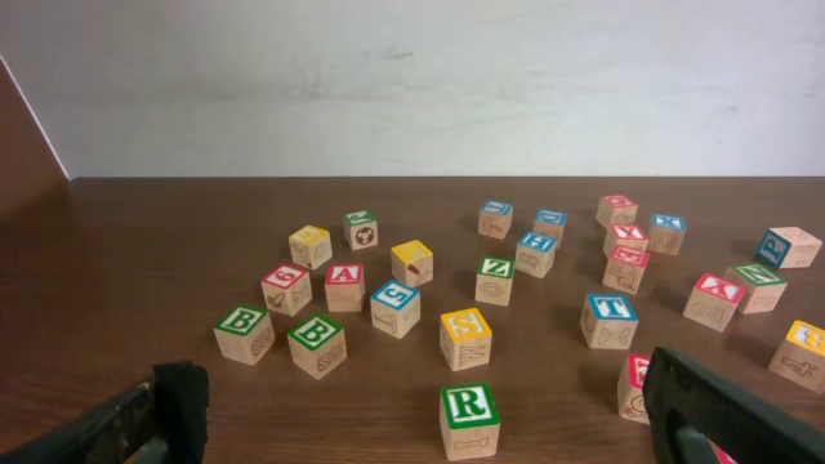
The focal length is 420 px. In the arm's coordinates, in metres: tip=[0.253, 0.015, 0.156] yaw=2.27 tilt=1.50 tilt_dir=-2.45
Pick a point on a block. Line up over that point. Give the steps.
Block: at (344, 273)
Spot straight below the gripper: below the image
Gap right in the image ≈ -0.060 m
Gap up in the image ≈ 0.232 m
Image right, in the arm's axes = (cos(yaw), sin(yaw)) = (cos(2.27), sin(2.27)) = (-0.644, 0.765)
Image up, in the arm's axes = (-sin(yaw), cos(yaw)) = (-0.765, -0.644)
Move = gap right * image right + gap up * image up = -0.060 * (-0.644, 0.765) + 0.232 * (-0.765, -0.644) = (-0.139, -0.195) m
New position = tip + move = (0.253, 0.015) + (-0.139, -0.195) = (0.114, -0.180) m
Distance to move = sqrt((-0.139)^2 + (-0.195)^2) = 0.239 m
Lined up before moving (within 0.02 m)? 0.239 >= 0.02, so no
